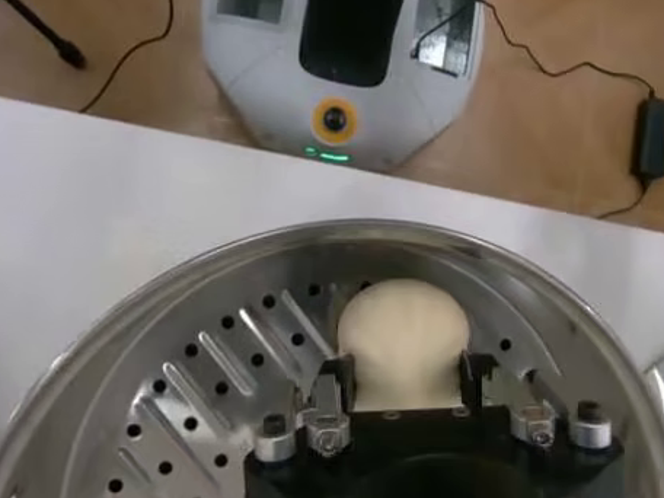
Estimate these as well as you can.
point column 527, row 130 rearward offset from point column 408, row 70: 27.6cm
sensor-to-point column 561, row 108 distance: 122.8cm
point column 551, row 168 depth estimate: 121.8cm
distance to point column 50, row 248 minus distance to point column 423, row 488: 26.6cm
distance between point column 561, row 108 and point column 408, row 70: 54.6cm
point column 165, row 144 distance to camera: 39.4cm
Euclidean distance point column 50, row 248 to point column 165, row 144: 11.6cm
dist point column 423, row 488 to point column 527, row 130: 125.4cm
